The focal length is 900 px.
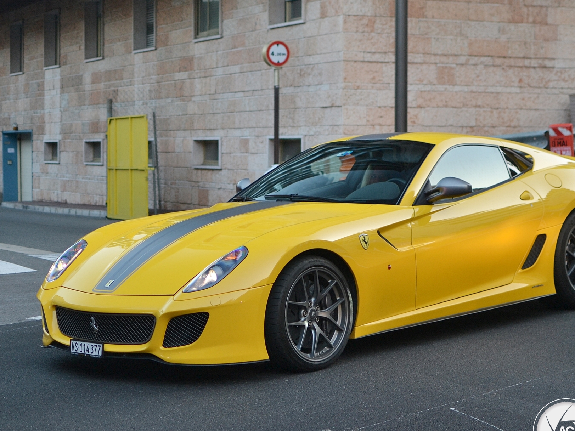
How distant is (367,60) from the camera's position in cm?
1574

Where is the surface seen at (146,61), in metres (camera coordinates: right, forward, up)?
(-3.27, 20.70, 3.56)

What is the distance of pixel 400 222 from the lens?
556 centimetres

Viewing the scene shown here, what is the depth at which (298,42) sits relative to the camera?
1640cm

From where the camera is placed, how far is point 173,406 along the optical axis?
4.48m

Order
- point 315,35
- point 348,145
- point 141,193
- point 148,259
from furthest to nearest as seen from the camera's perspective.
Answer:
point 141,193 > point 315,35 > point 348,145 > point 148,259

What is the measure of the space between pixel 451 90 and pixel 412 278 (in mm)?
11327

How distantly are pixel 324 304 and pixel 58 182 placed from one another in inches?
825

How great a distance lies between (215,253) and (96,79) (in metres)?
18.8

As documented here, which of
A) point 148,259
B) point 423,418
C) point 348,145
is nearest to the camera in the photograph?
point 423,418

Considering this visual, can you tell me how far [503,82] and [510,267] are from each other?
11.2 meters

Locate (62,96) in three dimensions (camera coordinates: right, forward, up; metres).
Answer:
(-6.15, 24.41, 3.25)

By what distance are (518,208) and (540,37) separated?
11694 millimetres

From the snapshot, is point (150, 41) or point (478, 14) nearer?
point (478, 14)

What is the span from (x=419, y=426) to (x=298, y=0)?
1356cm

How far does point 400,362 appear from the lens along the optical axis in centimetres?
535

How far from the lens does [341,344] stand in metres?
5.22

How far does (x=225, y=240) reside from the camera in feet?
16.6

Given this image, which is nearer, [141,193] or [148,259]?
[148,259]

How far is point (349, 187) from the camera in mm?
5999

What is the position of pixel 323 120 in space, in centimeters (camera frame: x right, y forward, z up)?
(64, 1595, 168)

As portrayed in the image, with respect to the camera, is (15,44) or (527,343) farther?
(15,44)

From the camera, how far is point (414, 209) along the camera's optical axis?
5697 mm
